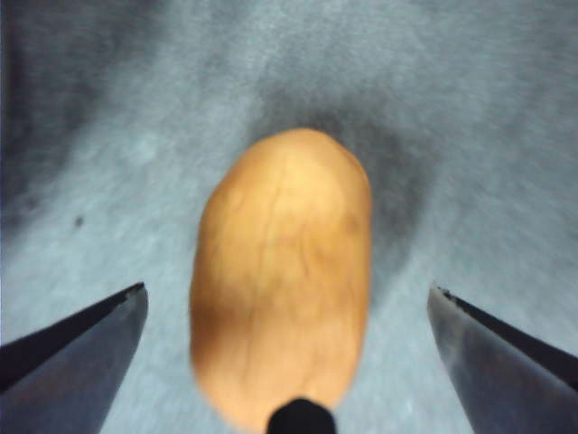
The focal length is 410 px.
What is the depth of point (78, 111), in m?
0.164
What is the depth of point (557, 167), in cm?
14.9
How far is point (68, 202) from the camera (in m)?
0.169
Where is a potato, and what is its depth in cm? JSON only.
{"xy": [280, 288], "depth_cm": 10.6}
